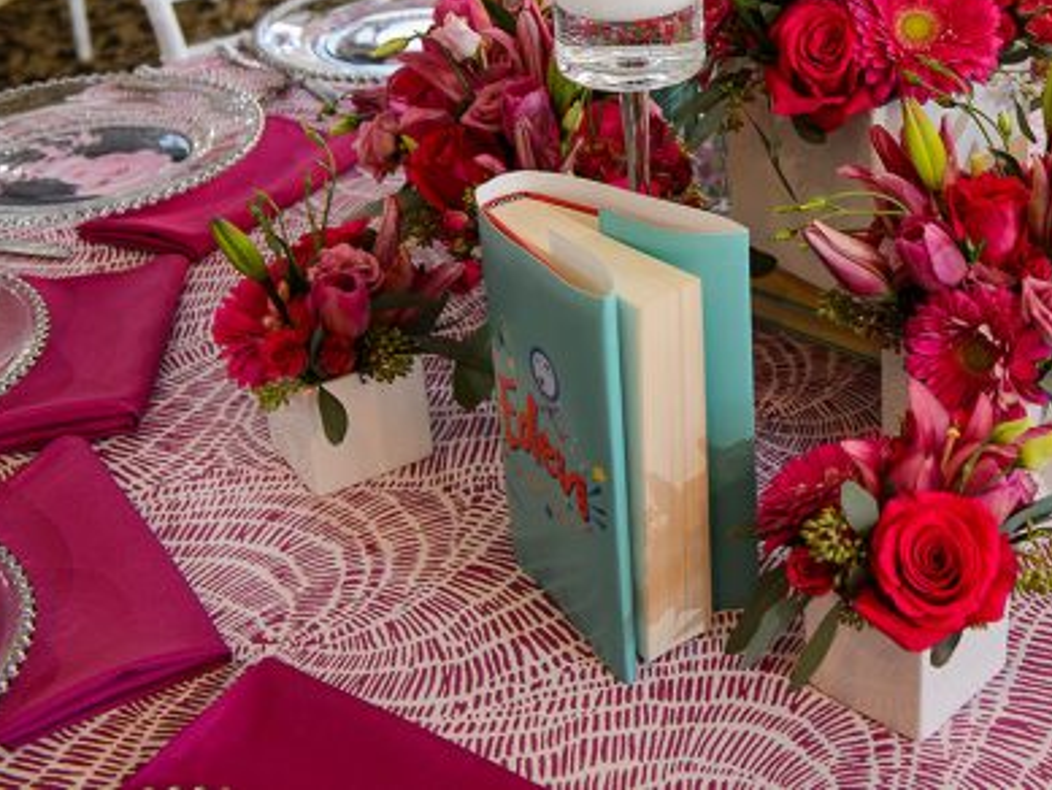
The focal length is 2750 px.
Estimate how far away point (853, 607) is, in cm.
160.9
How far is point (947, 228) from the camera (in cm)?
174.5
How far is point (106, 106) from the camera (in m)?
2.41
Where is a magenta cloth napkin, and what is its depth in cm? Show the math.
Pixel: (225, 193)
Edges: (90, 242), (352, 136)
Size in the image = √((352 − 90)² + (242 − 136)²) = 283 px
Real size ≈ 23.3 cm
Distance = focal length × real size ÷ size in the image = 2750 × 23.3 ÷ 283 = 226.4 cm
